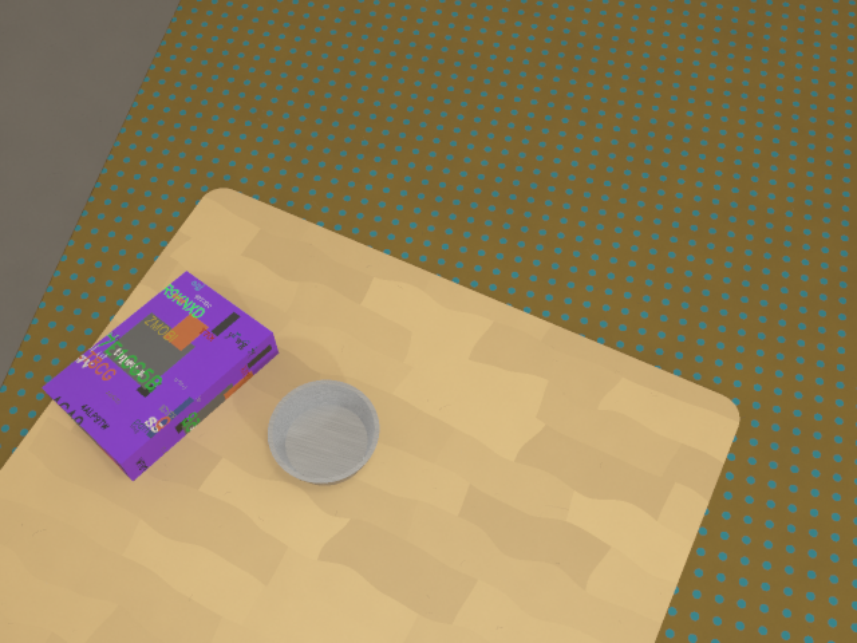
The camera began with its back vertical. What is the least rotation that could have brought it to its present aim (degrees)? 61
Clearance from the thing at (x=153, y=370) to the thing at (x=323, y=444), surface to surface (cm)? 3.4
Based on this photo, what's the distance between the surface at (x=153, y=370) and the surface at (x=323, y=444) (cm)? 11.4
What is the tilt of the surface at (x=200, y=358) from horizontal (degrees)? 17
